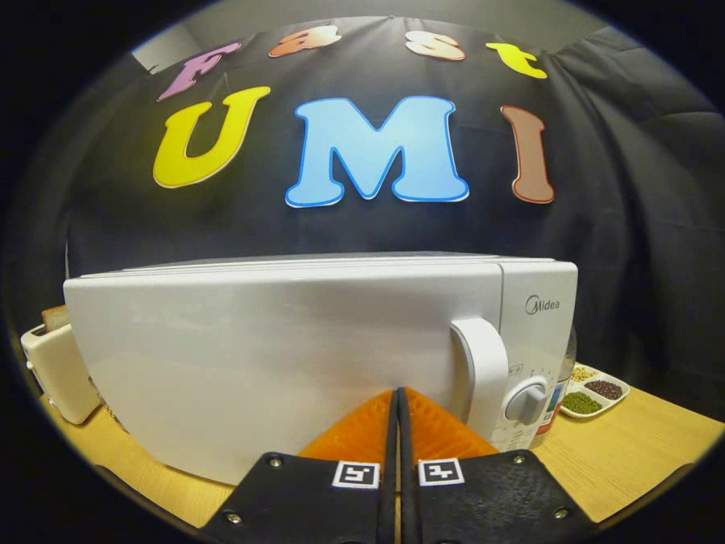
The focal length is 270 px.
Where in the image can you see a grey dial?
(528,401)

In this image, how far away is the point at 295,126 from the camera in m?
0.463

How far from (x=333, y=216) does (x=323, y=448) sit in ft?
1.447

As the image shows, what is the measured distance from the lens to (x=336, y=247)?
1.572 ft

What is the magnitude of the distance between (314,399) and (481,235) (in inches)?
18.52

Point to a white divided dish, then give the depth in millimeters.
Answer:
(595, 395), 236 millimeters

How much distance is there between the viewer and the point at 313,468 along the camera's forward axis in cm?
6.0

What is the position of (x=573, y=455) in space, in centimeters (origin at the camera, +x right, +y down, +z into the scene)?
(22.9, 23.6, 15.0)

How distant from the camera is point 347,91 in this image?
1.517 feet

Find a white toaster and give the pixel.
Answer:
(59, 375)

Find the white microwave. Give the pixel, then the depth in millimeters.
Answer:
(274,351), 125 millimeters

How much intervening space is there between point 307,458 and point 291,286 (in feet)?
0.282

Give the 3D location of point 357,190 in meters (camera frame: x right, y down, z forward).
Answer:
(-0.012, -0.171, 0.468)

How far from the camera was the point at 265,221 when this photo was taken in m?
0.477

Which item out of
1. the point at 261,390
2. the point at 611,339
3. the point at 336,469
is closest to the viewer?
the point at 336,469

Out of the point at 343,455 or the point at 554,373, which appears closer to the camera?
the point at 343,455

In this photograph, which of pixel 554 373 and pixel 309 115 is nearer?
pixel 554 373

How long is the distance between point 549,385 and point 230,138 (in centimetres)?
68.4

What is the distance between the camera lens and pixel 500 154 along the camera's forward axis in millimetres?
469

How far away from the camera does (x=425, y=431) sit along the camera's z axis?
0.090 meters

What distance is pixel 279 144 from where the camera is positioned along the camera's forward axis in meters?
0.465
